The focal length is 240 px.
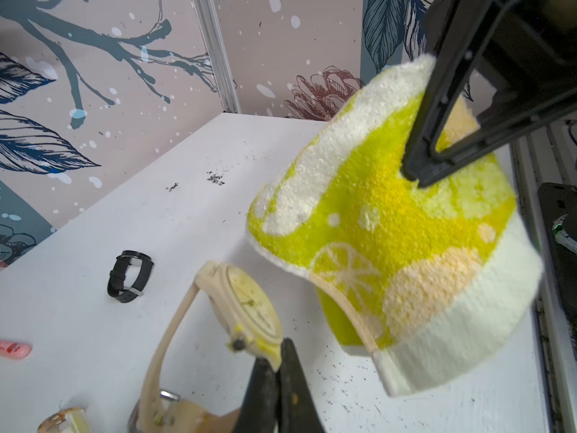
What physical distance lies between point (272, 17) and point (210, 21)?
198mm

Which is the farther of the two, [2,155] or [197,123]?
[197,123]

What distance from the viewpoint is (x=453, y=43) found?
0.325 ft

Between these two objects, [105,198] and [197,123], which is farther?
[197,123]

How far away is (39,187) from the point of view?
17.30 inches

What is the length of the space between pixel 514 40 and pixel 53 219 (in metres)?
0.68

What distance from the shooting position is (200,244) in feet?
1.24

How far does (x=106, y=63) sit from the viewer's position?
1.608ft

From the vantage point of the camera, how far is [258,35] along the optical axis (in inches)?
24.30

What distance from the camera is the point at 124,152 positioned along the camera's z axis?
562 mm

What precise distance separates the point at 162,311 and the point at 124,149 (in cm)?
43.6

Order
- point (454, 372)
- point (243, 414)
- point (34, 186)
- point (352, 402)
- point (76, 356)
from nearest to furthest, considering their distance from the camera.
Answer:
point (243, 414) → point (454, 372) → point (352, 402) → point (76, 356) → point (34, 186)

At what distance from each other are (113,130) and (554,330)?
2.512ft

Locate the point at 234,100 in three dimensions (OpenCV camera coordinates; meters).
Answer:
(-0.180, -0.359, 0.792)

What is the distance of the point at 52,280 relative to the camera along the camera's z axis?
363 millimetres

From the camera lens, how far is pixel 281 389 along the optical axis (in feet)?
0.24

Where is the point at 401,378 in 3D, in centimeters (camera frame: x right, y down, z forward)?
(5.0, 6.7, 11.2)

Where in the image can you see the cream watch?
[249,315]
